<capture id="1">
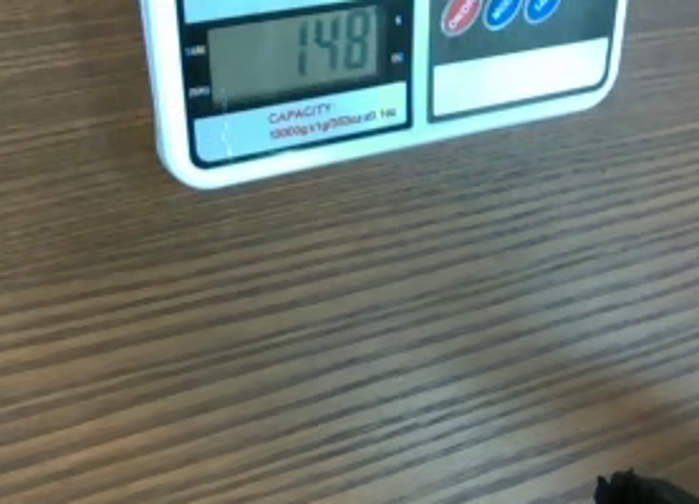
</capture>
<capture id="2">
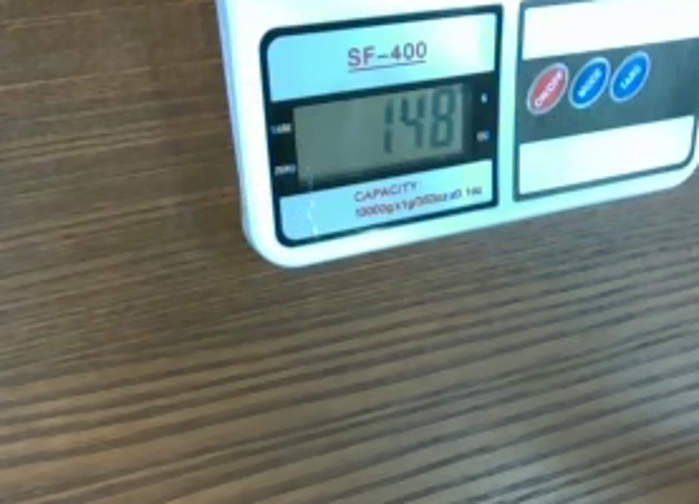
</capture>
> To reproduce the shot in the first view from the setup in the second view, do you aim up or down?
down
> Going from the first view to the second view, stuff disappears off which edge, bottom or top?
bottom
